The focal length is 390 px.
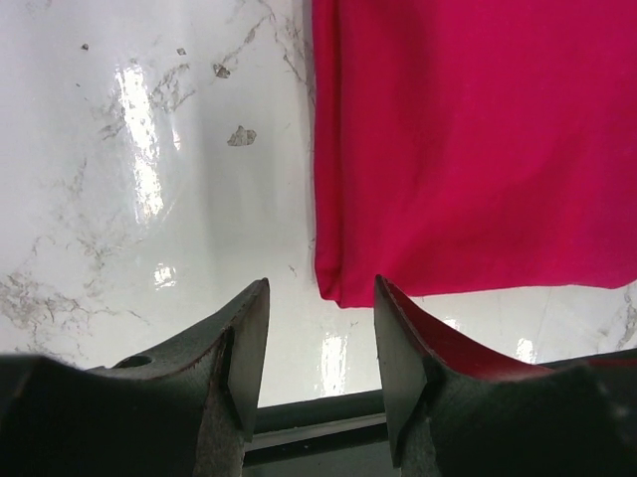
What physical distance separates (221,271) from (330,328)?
0.205 feet

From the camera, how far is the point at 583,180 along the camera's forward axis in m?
0.165

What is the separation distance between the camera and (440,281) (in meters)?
0.174

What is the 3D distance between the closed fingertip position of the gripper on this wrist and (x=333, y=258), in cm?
2.9

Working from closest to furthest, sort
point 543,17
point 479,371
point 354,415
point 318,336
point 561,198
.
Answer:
point 479,371 < point 543,17 < point 561,198 < point 318,336 < point 354,415

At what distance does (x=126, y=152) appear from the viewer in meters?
0.145

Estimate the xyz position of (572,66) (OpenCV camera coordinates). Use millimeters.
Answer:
(95, -67, 148)

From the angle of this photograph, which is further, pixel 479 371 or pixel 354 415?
pixel 354 415

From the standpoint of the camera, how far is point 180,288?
170 millimetres

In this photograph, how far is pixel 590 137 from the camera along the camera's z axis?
160 millimetres

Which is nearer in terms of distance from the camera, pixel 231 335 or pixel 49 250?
pixel 231 335

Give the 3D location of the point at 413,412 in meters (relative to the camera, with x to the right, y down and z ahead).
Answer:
(0.019, 0.037, 0.083)

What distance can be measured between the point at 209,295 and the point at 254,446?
0.103m

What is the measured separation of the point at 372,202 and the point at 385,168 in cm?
1.4

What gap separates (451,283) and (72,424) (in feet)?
0.524

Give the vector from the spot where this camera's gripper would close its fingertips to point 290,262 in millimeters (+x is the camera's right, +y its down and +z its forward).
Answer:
(-14, -8, 28)

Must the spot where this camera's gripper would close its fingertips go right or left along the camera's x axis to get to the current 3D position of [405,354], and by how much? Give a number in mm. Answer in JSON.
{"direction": "right", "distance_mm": 21}

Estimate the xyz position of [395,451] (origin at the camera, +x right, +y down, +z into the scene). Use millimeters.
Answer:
(19, 57, 104)

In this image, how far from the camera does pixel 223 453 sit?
0.082m

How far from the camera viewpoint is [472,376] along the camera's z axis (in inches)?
2.30

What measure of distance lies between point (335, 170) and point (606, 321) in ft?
0.678

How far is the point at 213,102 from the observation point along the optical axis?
0.476 feet

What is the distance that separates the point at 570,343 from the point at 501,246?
123 millimetres

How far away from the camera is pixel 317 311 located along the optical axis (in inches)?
7.49

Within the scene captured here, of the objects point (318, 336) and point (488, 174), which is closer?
point (488, 174)

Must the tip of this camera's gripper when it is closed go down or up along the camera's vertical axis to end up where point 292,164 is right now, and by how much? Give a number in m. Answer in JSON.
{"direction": "up", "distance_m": 0.050}

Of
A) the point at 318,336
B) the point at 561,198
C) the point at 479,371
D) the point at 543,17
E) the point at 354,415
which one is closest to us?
the point at 479,371
